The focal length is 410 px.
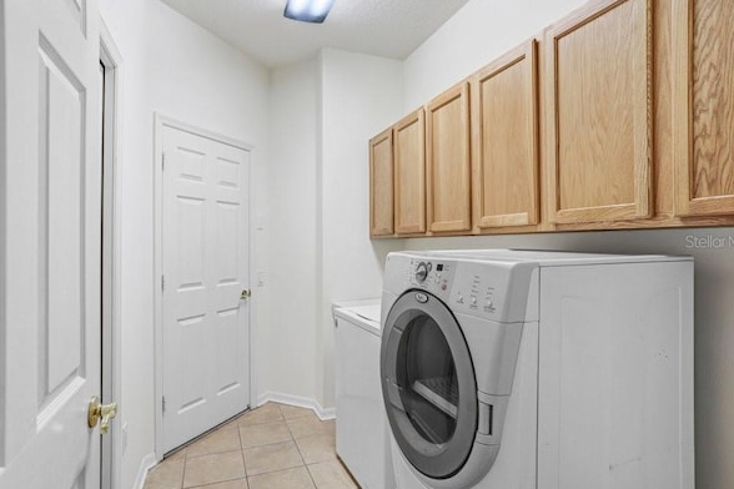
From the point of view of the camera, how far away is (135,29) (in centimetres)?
211

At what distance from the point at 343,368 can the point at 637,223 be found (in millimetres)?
1648

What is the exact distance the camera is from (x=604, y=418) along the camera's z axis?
1.11 meters

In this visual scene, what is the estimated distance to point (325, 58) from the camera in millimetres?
3114

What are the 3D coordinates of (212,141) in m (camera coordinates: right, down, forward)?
(-1.10, -0.73, 2.89)

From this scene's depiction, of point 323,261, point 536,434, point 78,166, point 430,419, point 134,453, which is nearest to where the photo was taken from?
point 78,166

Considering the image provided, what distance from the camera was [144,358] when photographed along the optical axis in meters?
2.31

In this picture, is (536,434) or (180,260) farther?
(180,260)

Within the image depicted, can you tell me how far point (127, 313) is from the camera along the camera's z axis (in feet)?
6.56

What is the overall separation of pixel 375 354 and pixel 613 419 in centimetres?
103

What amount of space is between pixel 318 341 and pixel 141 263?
1.45 meters

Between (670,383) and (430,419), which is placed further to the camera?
(430,419)

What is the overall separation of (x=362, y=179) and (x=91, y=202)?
2436 mm

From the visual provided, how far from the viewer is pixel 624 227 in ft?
4.06

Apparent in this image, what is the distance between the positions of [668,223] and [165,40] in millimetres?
2757

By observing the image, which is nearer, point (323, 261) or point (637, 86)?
point (637, 86)

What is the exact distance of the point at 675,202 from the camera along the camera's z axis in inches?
41.8

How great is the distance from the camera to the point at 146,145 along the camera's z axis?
2.35 metres

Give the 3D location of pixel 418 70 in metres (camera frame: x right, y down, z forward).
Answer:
(0.39, -1.31, 3.10)

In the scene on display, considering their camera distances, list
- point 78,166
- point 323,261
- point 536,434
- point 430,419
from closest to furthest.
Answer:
point 78,166 → point 536,434 → point 430,419 → point 323,261

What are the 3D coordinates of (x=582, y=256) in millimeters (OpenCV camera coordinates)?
(645, 35, 1246)

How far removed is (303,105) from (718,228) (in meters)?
2.81

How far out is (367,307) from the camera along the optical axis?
2.63 metres
